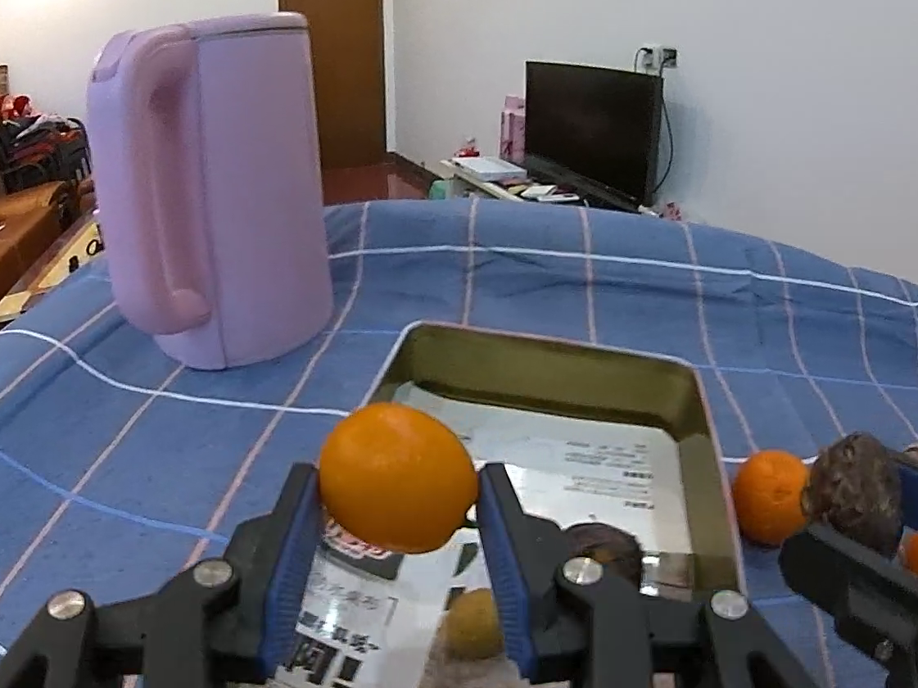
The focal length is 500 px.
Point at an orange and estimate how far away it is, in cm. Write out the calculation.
Location: (398, 477)
Opposite edges: (327, 439), (465, 516)
Size in pixels = √((465 - 327)² + (516 - 439)²) = 158 px
Real size ≈ 3.6 cm
Depth = focal length · real size / size in pixels = 500 · 3.6 / 158 = 11.4 cm
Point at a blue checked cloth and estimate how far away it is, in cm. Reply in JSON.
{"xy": [83, 430], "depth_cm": 24.4}
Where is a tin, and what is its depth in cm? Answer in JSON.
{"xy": [555, 374], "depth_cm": 24.5}
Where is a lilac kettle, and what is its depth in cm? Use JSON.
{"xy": [212, 183], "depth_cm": 24.7}
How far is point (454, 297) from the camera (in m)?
0.361
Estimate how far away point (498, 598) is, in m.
0.086
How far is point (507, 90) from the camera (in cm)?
229.9
